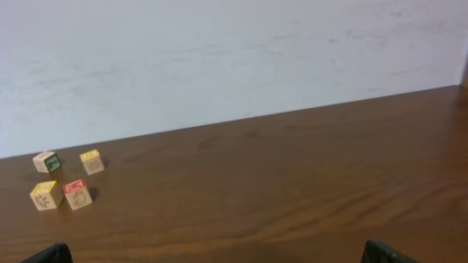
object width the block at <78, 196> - 3 cm.
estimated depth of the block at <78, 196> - 42 cm.
